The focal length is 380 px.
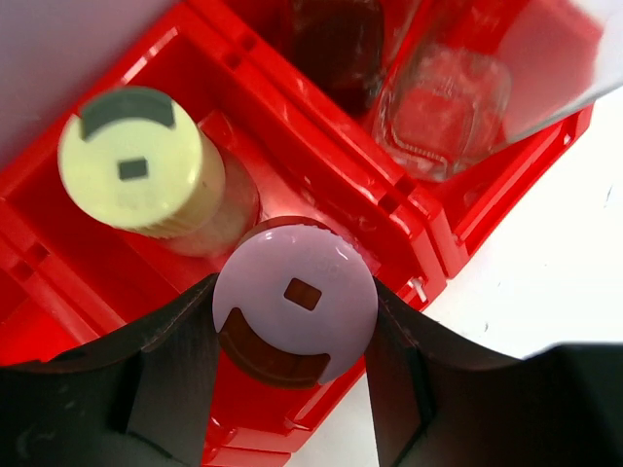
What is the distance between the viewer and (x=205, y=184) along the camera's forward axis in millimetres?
129

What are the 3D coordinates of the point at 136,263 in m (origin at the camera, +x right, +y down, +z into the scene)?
(-0.100, 0.014, 0.222)

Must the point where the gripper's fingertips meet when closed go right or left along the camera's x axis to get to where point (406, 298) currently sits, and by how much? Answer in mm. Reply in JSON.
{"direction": "right", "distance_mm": 54}

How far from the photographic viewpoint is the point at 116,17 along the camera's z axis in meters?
0.145

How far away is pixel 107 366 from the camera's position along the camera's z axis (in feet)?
0.209

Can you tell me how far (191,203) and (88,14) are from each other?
8.2cm

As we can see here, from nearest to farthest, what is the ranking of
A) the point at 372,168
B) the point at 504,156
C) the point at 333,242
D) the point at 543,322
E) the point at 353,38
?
the point at 333,242, the point at 372,168, the point at 353,38, the point at 504,156, the point at 543,322

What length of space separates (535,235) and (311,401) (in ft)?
0.560

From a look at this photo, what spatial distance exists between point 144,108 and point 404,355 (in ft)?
0.355

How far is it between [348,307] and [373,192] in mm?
63

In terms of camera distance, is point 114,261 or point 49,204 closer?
point 49,204

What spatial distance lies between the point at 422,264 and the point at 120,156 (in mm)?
127

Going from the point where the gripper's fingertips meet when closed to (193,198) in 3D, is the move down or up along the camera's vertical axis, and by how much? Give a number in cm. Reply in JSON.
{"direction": "up", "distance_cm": 3.0}

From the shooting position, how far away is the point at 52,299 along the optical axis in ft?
0.485

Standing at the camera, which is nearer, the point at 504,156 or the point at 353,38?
the point at 353,38

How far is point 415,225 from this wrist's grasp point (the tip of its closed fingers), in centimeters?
5.4

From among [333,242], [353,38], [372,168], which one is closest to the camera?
[333,242]

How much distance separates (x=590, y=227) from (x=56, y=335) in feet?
1.083

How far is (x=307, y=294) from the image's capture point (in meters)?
0.106

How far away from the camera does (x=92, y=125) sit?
0.399 feet

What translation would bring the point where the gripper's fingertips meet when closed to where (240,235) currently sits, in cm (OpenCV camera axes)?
(-3.0, -1.9, 5.6)

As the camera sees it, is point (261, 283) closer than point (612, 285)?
Yes

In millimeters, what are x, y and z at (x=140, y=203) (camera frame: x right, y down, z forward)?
(-53, -11, 120)

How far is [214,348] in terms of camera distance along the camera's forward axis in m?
0.127

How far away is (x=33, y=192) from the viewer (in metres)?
0.158

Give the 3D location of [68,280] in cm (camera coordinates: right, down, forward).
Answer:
(-9.4, 1.6, 14.8)

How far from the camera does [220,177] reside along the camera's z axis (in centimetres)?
14.1
